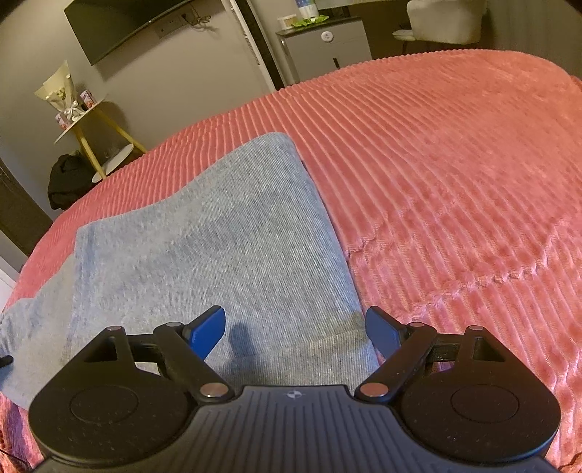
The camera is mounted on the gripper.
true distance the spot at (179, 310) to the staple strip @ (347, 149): Not in frame
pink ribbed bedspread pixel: (455, 189)
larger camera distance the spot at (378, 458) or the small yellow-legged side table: The small yellow-legged side table
